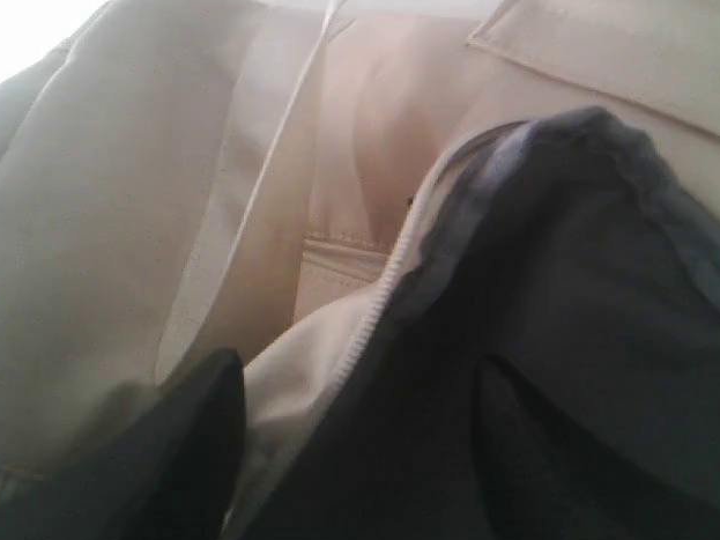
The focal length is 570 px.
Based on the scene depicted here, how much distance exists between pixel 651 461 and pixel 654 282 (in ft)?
0.146

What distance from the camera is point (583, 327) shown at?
0.494ft

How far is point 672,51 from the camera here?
0.489ft

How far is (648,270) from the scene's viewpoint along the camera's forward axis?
15.2 centimetres

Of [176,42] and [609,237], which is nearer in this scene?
[609,237]

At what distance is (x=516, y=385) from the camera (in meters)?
0.102

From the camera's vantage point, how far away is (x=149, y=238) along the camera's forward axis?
0.656 ft

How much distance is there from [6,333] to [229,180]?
91mm

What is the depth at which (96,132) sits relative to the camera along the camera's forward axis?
0.650 ft

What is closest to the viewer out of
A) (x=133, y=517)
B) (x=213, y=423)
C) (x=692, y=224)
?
(x=133, y=517)

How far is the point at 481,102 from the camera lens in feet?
0.599

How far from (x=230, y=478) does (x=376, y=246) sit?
119mm

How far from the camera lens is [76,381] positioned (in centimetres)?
17.6

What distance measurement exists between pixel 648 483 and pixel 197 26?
0.753 feet

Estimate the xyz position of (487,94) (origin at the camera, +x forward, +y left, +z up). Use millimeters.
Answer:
(181, -41, 56)

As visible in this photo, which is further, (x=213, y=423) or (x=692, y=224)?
(x=692, y=224)

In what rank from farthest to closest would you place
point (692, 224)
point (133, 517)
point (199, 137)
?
point (199, 137), point (692, 224), point (133, 517)

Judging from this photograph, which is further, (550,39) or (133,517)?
(550,39)

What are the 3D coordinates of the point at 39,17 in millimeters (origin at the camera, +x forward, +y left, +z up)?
(328, 187, 147)

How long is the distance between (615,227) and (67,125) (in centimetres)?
17.9

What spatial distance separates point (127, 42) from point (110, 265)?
9.0 cm

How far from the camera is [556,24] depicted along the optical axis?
0.164 meters

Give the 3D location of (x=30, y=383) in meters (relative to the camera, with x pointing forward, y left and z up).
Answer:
(0.170, 0.097, -0.033)
